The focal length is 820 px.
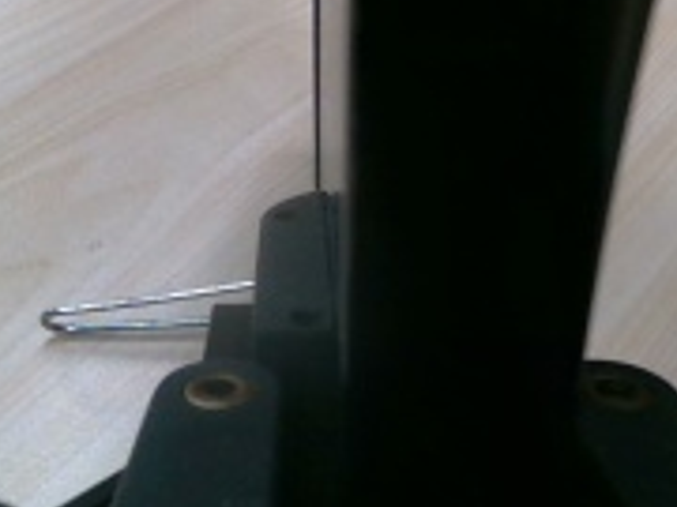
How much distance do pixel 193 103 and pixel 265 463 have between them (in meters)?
0.213

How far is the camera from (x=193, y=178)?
25.1 centimetres

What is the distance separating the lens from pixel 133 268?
23.3 cm

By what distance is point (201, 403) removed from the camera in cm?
7.6

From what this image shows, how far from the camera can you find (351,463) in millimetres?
66

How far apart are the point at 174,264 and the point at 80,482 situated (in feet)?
0.215

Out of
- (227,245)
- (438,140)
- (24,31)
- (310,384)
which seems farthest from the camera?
(24,31)

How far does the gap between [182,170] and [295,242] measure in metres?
0.136

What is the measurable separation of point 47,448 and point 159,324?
0.144ft

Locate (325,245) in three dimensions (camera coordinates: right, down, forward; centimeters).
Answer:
(-0.2, -0.1, 12.2)

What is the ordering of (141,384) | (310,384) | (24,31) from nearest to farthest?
(310,384) → (141,384) → (24,31)

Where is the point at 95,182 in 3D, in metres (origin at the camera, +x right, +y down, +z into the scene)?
(-0.074, -0.022, 0.245)

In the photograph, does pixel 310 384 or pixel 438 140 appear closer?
pixel 438 140

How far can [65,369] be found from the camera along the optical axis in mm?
215

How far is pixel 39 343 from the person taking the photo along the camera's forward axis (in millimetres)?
217

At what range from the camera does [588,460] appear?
72 millimetres

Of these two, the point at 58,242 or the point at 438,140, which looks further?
the point at 58,242

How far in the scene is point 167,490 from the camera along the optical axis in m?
0.064

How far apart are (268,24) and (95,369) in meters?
0.140

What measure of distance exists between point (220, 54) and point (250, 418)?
22.3 cm

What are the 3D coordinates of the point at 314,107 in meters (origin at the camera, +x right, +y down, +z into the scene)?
(-0.009, -0.050, 0.274)

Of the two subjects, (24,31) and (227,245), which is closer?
(227,245)

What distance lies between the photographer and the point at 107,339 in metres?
0.221
